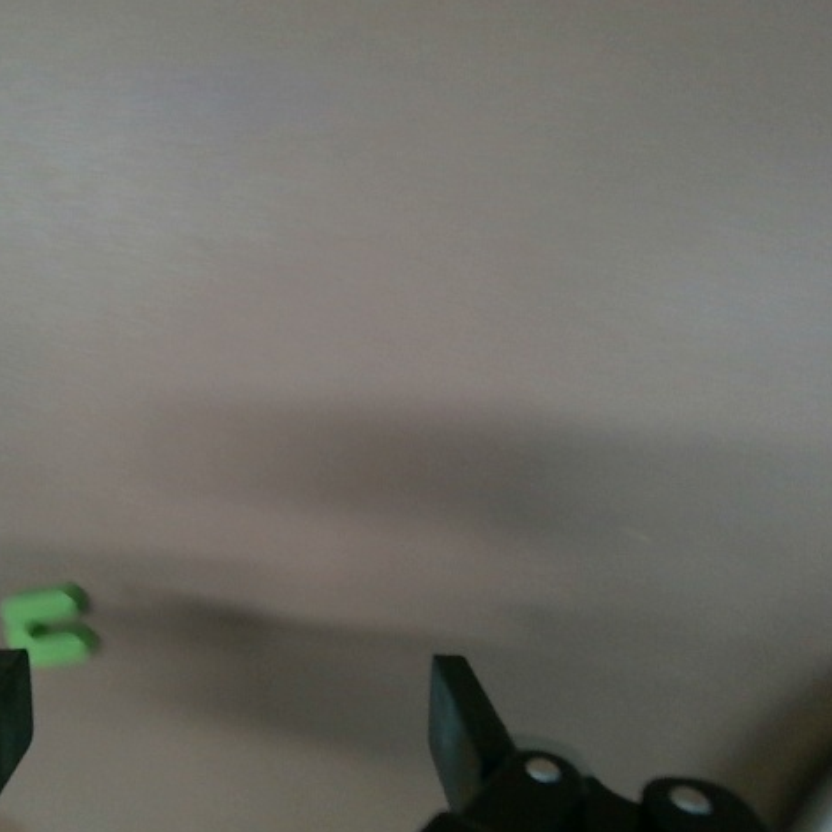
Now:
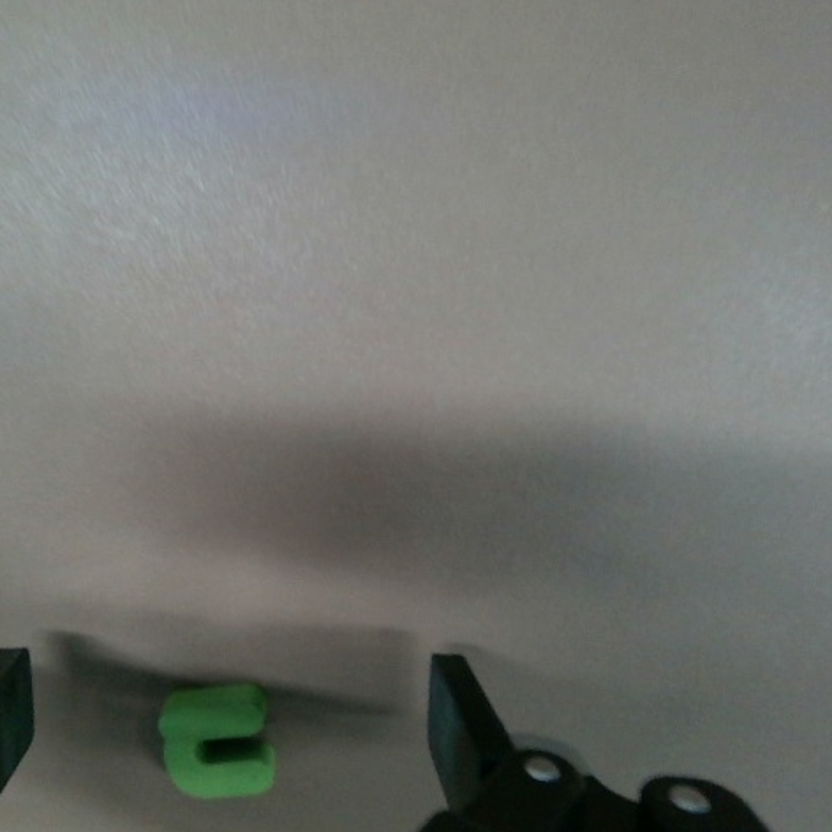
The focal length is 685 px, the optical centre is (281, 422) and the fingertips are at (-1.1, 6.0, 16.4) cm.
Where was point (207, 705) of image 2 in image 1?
[36, 597]
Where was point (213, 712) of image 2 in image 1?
[39, 602]
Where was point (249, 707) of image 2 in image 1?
[68, 601]
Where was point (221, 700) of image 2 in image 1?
[44, 595]
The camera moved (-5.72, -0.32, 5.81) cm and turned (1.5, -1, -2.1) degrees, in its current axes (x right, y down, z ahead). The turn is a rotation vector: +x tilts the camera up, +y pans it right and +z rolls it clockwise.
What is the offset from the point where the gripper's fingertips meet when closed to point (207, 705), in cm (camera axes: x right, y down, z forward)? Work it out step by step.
Same point in image 1: (36, 597)
Lens distortion: small
Without the rotation = (36, 597) rotated by (-1.5, 1, 2.1) degrees = (41, 606)
Parallax in x = 41 - 207 = -166 px
Pixels from centre = 41 - 281 = -240 px
Depth = (focal length * move right - pixels from centre * move ahead) / parallax = (685 * (-5.72) - (-240) * 5.81) / (-166) = (-3918.2 - (-1394.4)) / (-166) = -2523.8 / (-166) = 15.2 cm
Right of the camera = (x - centre x) * depth / focal length = (207 - 281) * 15.2 / 685 = -1.6 cm
Down from the camera = (y - centre y) * depth / focal length = (705 - 422) * 15.2 / 685 = 6.3 cm
Offset = (right, down, depth) - fingertips = (-1.6, 6.3, 15.2) - (-1.1, 6.0, 16.4) = (-0.5, 0.3, -1.2) cm
Between the fingers? yes
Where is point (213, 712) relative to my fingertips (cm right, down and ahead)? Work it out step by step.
Same point in image 1: (39, 602)
Lens distortion: small
Without the rotation = (39, 602) rotated by (-1.5, 1, 2.1) degrees = (44, 611)
Parallax in x = 44 - 213 = -169 px
Pixels from centre = 44 - 281 = -237 px
Depth = (focal length * move right - pixels from centre * move ahead) / parallax = (685 * (-5.72) - (-237) * 5.81) / (-169) = (-3918.2 - (-1376.97)) / (-169) = -2541.23 / (-169) = 15.0 cm
Right of the camera = (x - centre x) * depth / focal length = (213 - 281) * 15.0 / 685 = -1.5 cm
Down from the camera = (y - centre y) * depth / focal length = (712 - 422) * 15.0 / 685 = 6.4 cm
Offset = (right, down, depth) - fingertips = (-1.5, 6.4, 15.0) - (-1.1, 6.0, 16.4) = (-0.4, 0.4, -1.4) cm
Between the fingers? yes
